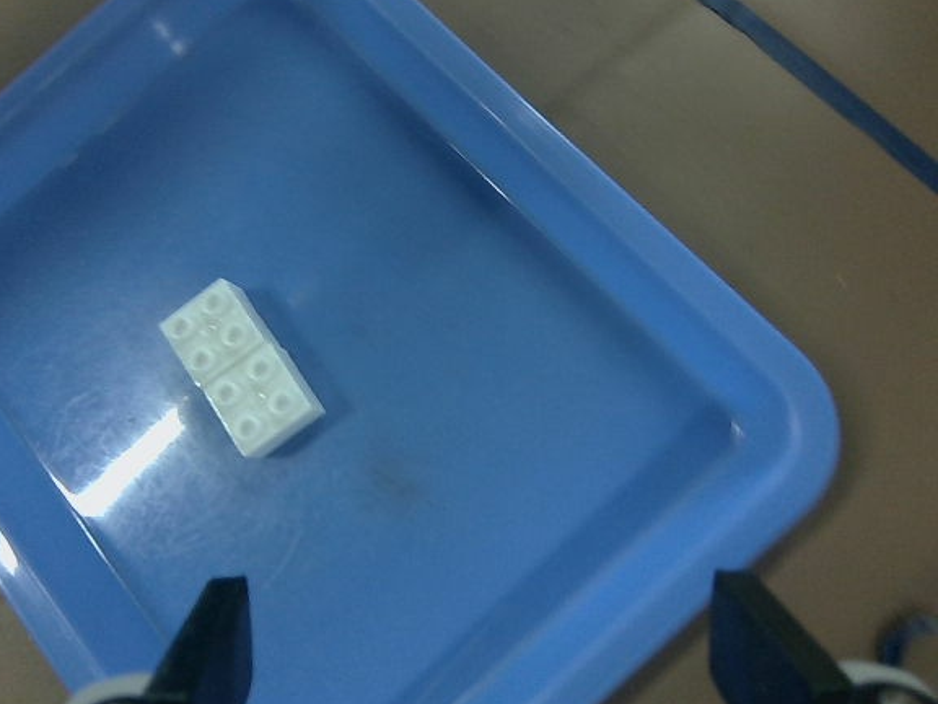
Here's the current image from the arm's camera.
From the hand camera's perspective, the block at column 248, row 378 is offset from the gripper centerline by 2.0 centimetres up.
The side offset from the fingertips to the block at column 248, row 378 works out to 8.2 centimetres left.
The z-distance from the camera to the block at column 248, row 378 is 30.5 centimetres.
